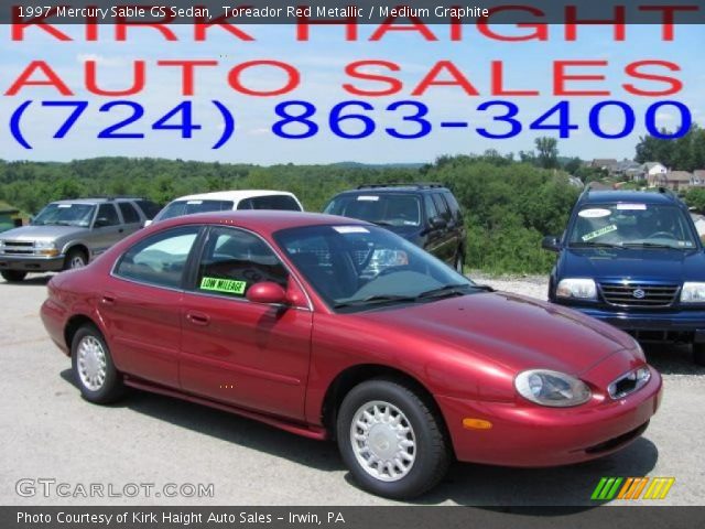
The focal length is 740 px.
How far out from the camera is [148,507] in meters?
4.10

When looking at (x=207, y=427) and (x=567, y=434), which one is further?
(x=207, y=427)

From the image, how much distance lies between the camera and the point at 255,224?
5188 millimetres

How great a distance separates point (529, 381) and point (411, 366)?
62 cm

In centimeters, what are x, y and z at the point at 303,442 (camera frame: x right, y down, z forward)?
(-34, 123, 514)

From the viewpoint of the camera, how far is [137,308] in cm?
548

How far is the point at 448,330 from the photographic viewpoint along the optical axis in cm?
423

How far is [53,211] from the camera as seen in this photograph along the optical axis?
16.3 metres

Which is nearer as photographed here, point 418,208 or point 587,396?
point 587,396

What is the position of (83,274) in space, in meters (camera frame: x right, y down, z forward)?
(-2.22, 0.09, 6.14)

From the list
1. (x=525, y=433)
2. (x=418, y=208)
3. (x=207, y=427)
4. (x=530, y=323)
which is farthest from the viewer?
(x=418, y=208)

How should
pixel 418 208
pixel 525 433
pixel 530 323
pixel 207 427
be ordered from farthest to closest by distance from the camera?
1. pixel 418 208
2. pixel 207 427
3. pixel 530 323
4. pixel 525 433

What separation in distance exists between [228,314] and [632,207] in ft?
19.2

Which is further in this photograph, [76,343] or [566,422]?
[76,343]

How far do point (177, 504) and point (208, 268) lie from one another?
168 cm

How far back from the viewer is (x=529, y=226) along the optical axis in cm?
6512

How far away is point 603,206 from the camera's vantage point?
9008mm

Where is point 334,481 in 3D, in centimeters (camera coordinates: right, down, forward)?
(-11, 129, 444)

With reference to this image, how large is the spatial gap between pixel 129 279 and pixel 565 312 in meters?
3.25

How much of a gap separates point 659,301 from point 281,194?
8.47 meters

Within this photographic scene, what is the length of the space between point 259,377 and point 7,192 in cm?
7709

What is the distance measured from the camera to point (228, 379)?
4867mm

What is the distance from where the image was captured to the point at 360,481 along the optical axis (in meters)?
4.27
